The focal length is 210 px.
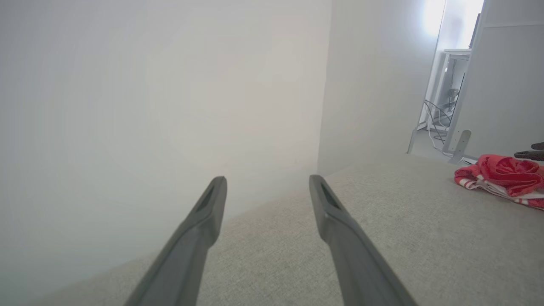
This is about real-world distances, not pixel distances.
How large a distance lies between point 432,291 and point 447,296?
1.2 cm

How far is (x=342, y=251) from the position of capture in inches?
2.69

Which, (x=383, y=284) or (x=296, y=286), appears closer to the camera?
(x=383, y=284)

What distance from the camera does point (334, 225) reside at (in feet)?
0.247

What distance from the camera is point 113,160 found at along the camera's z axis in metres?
0.323

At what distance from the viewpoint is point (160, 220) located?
15.22 inches

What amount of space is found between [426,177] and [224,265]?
395 millimetres

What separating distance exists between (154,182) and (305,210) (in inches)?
10.48

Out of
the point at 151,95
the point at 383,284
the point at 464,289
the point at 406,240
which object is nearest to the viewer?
the point at 383,284

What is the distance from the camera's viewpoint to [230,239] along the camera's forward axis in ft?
0.871

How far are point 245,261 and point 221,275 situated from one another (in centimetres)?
3.0

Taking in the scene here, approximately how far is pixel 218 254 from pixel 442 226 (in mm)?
285

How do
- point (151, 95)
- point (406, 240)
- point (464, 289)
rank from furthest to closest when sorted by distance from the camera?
point (151, 95) → point (406, 240) → point (464, 289)

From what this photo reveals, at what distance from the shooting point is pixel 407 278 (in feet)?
0.638

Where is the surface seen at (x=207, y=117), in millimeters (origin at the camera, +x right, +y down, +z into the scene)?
(-119, -55, 395)

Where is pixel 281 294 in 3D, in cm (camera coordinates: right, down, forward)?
(1.1, 13.7, 18.8)

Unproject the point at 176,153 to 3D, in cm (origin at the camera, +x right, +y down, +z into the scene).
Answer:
(-17.1, 1.4, 37.7)

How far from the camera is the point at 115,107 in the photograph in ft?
1.002

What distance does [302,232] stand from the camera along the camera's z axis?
0.266 meters

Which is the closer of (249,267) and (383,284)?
(383,284)

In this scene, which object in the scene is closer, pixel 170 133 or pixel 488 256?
pixel 488 256

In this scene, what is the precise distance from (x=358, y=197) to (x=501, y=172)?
0.244 metres

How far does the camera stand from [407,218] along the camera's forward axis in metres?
0.277
